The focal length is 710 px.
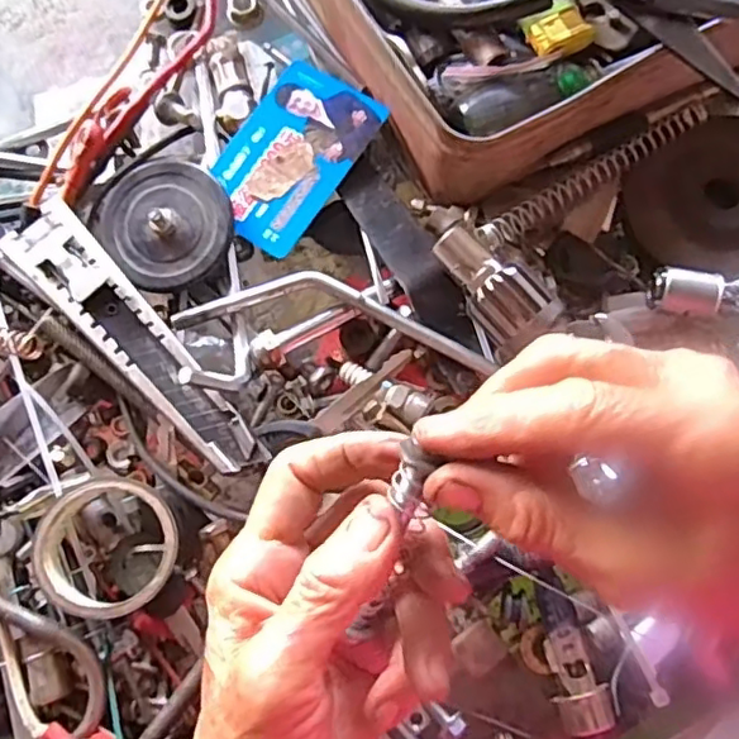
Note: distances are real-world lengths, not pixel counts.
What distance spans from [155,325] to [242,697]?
0.506 feet

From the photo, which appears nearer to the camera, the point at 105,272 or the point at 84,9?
the point at 105,272

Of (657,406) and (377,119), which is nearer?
(657,406)

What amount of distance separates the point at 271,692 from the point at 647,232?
0.244 m

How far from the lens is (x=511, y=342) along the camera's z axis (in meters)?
0.282

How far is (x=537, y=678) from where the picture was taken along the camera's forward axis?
11.23 inches

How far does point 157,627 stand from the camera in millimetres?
283

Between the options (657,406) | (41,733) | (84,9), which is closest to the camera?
(657,406)

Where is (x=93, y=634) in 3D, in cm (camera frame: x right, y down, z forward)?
(-10.9, 10.4, 27.8)

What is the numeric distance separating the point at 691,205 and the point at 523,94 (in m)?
0.094

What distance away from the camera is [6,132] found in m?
0.342

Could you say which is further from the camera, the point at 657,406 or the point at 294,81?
the point at 294,81

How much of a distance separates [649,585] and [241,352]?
18.0 cm

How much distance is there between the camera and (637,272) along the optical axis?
309 mm

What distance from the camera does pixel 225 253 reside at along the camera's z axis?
30.6cm

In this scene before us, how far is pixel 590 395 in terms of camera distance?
0.184m

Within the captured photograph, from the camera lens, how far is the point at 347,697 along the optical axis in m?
0.241

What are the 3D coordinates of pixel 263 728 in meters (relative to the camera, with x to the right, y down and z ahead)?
(-0.029, 0.098, 0.192)

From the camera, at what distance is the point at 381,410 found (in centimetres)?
29.0

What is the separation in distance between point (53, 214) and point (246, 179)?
0.084 m

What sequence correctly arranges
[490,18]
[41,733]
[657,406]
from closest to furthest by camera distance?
[657,406] < [41,733] < [490,18]

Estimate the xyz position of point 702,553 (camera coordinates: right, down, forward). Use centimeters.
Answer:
(8.9, 4.9, 18.9)

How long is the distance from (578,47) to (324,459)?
0.206 m
